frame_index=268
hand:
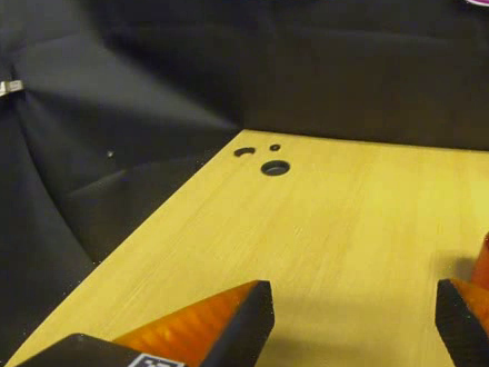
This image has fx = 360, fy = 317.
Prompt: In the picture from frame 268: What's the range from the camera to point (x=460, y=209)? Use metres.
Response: 0.457m

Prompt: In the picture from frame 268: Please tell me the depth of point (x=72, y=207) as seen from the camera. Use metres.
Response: 0.776m

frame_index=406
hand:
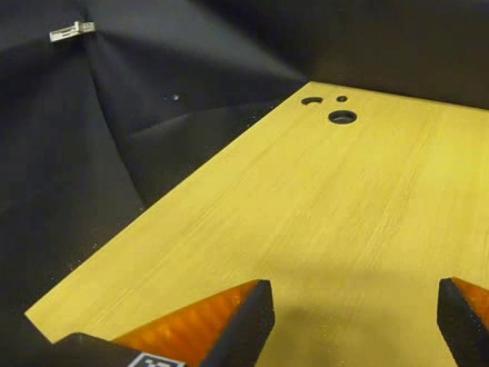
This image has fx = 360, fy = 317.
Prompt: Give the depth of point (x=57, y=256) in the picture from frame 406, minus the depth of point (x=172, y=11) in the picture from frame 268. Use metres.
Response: 0.181m

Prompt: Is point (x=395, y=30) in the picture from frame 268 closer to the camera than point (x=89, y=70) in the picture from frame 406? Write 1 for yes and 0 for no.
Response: 1

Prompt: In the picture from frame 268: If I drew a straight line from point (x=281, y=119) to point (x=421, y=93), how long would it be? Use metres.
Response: 0.278m

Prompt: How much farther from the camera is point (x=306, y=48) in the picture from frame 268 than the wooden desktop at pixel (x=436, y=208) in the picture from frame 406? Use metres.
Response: 0.134m

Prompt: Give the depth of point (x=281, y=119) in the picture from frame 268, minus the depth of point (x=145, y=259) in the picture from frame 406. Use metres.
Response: 0.270m

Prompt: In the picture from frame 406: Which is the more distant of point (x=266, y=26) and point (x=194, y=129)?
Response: point (x=194, y=129)

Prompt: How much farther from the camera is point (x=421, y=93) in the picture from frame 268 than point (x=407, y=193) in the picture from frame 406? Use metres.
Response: 0.074m

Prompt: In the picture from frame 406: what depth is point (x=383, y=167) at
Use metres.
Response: 0.491m

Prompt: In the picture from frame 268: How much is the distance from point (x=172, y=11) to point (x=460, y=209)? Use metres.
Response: 0.625m

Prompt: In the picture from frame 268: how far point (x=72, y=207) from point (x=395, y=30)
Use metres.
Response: 0.784m

